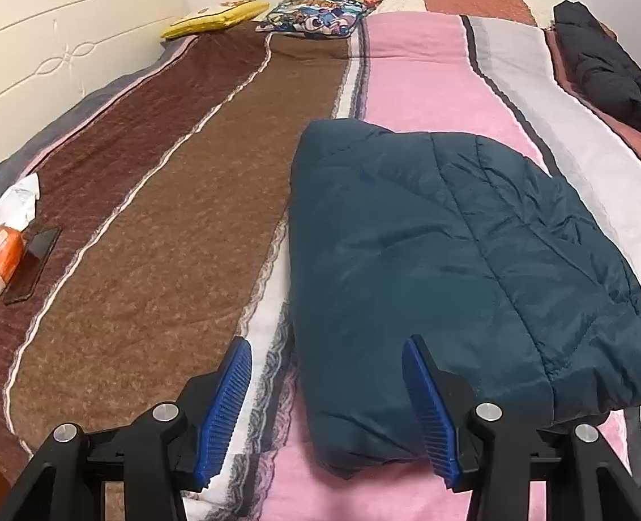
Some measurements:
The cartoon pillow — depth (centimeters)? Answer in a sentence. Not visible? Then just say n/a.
The camera sees the cartoon pillow at a depth of 100.7 centimetres.
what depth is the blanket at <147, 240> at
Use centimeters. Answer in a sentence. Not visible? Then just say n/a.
Relative to the camera, the blanket at <147, 240> sits at a depth of 42.3 centimetres.
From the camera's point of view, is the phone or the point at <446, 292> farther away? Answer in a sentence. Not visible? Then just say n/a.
For the point at <446, 292> versus the phone, the deeper object is the phone.
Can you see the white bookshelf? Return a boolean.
False
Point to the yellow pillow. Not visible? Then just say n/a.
<216, 17>
